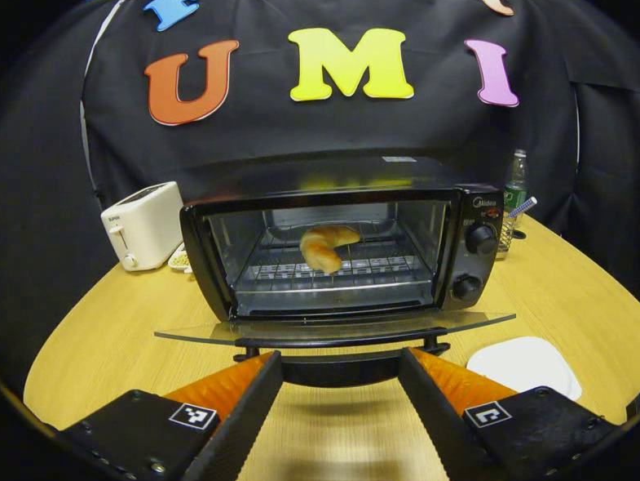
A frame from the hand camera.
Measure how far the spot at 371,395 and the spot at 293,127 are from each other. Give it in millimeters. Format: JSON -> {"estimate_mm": 677}
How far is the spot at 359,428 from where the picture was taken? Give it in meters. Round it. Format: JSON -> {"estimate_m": 0.18}
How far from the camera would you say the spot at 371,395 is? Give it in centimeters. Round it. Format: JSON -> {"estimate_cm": 22}
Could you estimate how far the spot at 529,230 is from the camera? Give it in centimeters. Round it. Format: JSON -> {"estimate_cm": 50}
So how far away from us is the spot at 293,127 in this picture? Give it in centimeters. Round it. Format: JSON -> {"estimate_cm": 63}
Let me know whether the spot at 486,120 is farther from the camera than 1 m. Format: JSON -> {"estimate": false}
